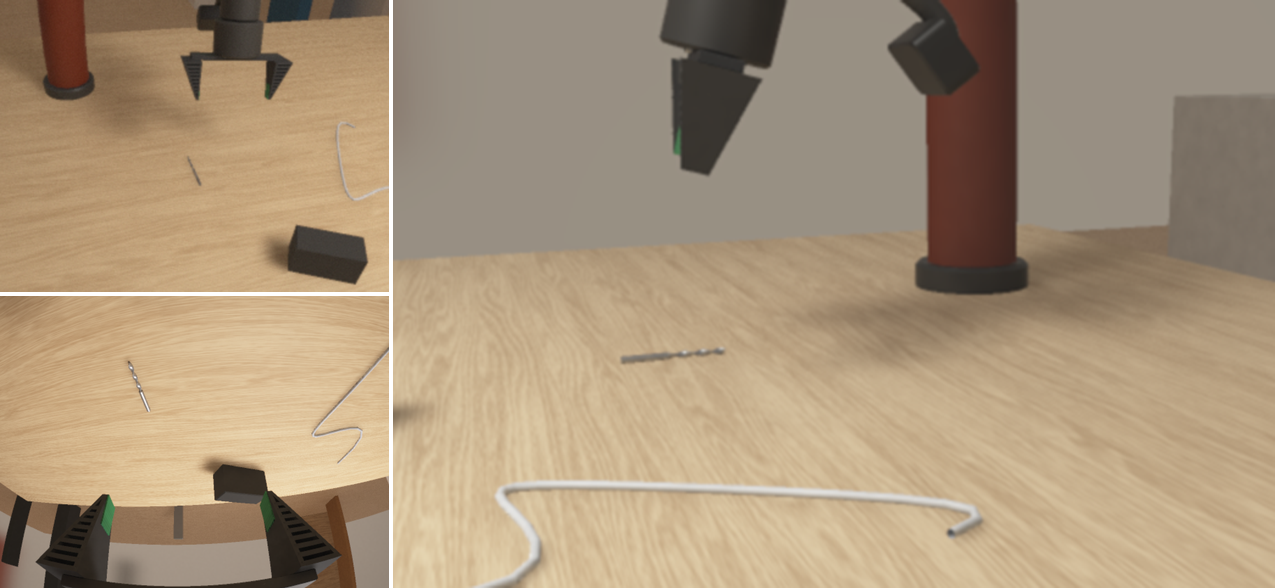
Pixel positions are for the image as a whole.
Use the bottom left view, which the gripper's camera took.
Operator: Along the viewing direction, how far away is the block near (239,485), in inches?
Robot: 12.3 inches
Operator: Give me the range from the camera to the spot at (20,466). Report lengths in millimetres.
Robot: 336 millimetres
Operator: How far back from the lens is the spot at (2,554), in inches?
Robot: 62.7 inches
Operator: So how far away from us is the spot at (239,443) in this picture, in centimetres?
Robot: 28.3 centimetres
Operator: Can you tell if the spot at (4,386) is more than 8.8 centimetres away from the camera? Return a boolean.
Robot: True
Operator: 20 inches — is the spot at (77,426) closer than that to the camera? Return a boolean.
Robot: True
